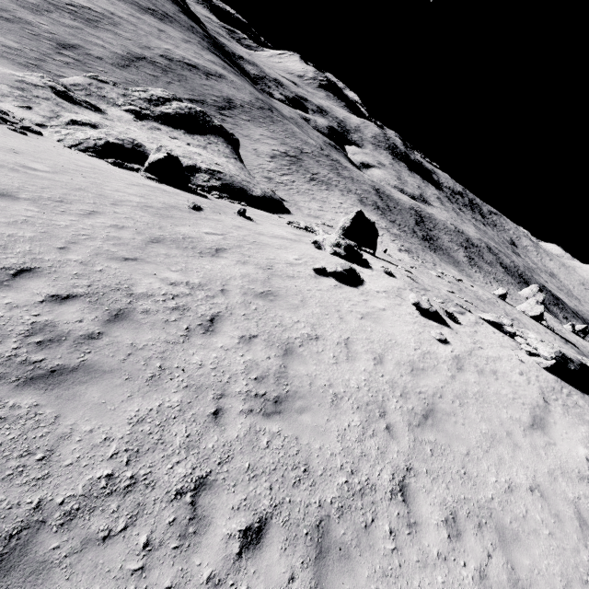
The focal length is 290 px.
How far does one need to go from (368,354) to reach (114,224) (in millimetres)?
9178

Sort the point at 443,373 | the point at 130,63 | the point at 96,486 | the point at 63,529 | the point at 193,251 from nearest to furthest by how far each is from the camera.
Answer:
the point at 63,529 < the point at 96,486 < the point at 443,373 < the point at 193,251 < the point at 130,63

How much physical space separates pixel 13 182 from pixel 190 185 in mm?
13736

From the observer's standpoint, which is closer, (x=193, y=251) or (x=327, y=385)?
(x=327, y=385)

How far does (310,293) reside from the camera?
36.7ft

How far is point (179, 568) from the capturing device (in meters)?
3.86

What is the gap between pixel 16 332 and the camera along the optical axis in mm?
5219

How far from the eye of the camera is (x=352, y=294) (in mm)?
12172

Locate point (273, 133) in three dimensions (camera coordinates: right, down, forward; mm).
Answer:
(-4843, -37558, 68875)

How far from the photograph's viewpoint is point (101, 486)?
4.14m

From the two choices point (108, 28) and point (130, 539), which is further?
point (108, 28)

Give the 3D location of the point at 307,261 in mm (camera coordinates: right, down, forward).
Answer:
(613, -1500, 13523)

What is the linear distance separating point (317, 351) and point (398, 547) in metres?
4.53

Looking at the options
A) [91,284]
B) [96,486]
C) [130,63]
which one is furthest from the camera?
[130,63]

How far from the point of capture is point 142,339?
6.32 meters

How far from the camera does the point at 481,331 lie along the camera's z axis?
13.5m

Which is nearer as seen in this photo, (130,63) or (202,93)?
(130,63)

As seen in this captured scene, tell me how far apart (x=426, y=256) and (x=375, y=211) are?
704 inches

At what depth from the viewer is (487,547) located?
19.0 ft

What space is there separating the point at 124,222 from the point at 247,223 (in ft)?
22.4

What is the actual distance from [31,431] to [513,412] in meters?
12.0

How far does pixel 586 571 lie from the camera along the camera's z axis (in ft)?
20.3

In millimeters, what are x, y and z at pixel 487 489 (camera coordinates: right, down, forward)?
(4478, 4521, 6840)
